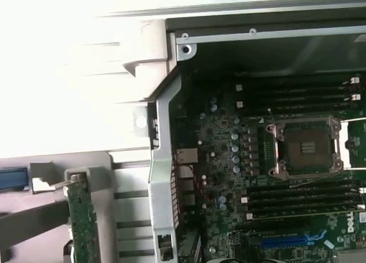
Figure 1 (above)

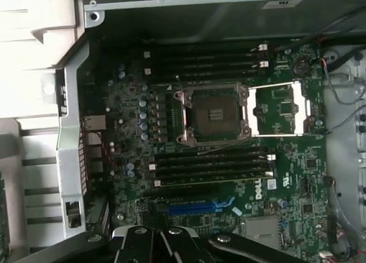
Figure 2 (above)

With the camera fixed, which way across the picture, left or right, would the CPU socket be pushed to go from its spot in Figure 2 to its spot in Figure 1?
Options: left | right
right
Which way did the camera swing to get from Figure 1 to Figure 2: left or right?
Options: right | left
right
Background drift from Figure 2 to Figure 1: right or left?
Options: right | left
right
